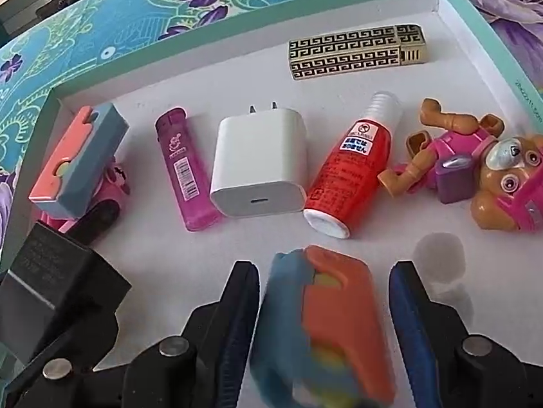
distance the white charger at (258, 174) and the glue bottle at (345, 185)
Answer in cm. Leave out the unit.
3.7
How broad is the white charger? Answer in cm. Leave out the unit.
4.2
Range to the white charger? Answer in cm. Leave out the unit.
16.6
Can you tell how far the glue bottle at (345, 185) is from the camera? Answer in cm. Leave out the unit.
16.4
